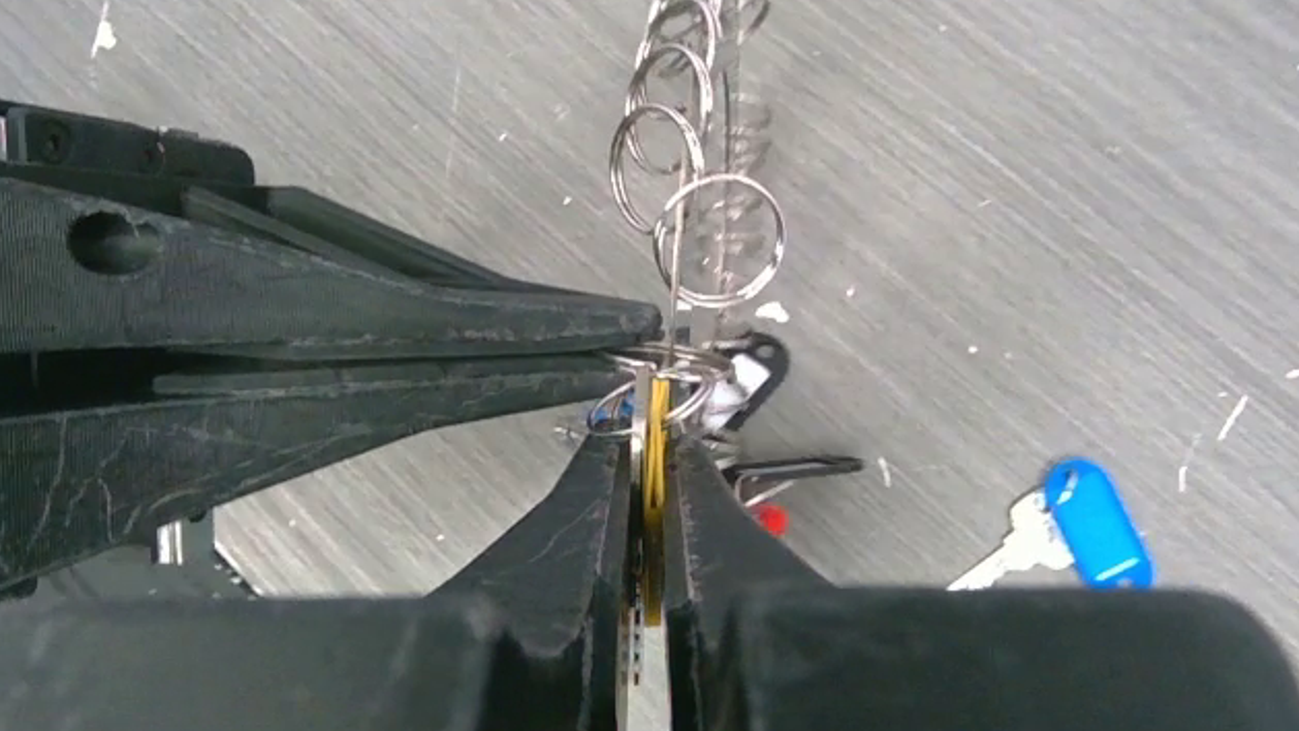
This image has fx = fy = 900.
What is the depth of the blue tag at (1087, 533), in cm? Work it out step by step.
Real span ≈ 2.1 cm
Edges: (1066, 544), (1125, 514)
Span in pixels = √((1125 - 1066)² + (544 - 514)²) = 66 px
Distance = focal length × real span / span in pixels = 900 × 2.1 / 66 = 28.6 cm
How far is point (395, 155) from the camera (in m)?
0.33
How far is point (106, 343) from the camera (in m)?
0.10
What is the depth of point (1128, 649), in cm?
3.4
